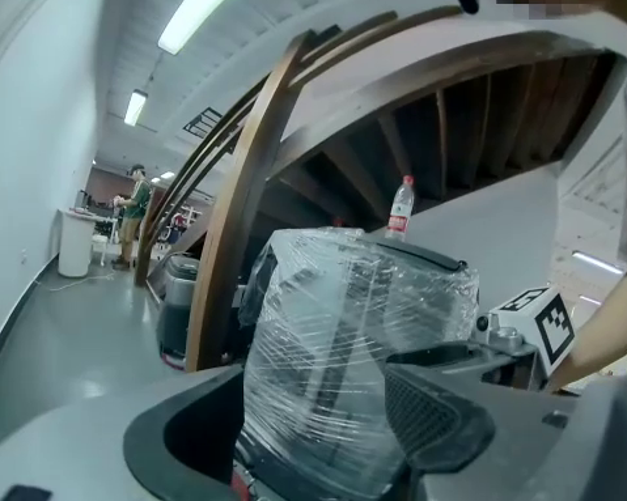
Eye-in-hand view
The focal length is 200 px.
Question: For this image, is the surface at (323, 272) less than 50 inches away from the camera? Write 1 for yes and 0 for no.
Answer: 1

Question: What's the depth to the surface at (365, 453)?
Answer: 14.3 inches.

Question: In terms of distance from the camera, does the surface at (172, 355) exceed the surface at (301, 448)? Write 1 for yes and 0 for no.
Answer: 1

